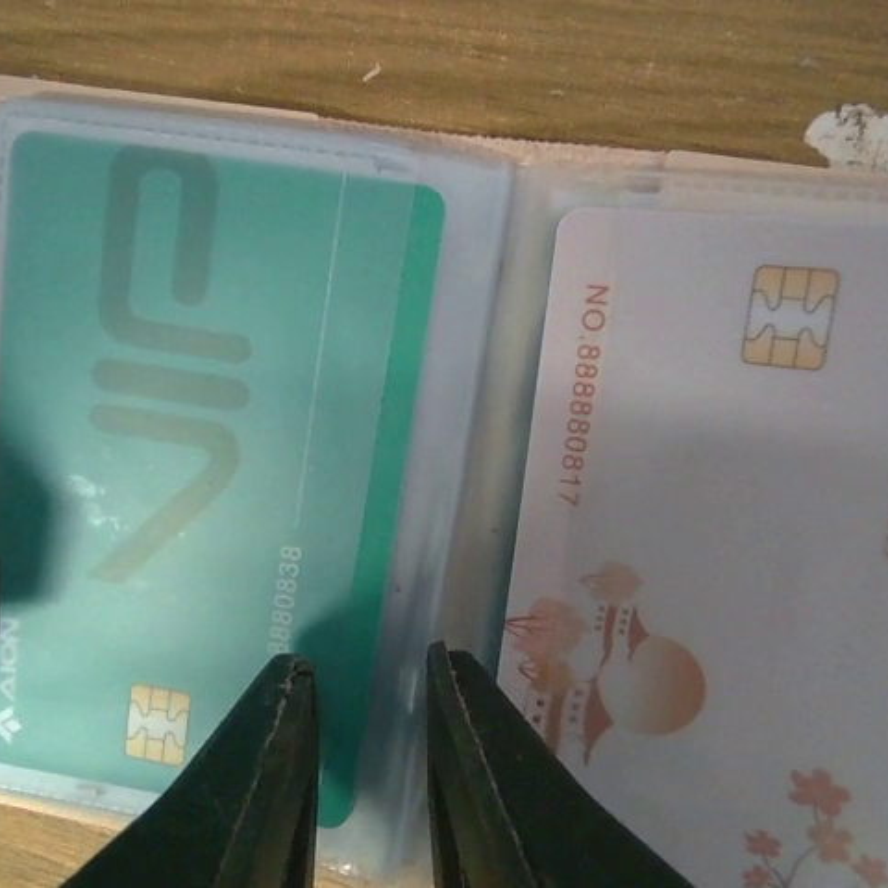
Input: Would a gripper moving from the teal credit card located at (206, 319) to the white VIP card located at (731, 629) need to go leftward in the frame?
A. no
B. yes
Output: A
Input: If this picture were projected onto a screen, which side would the white VIP card located at (731, 629) be on for the audience in front: left or right?
A. right
B. left
Output: A
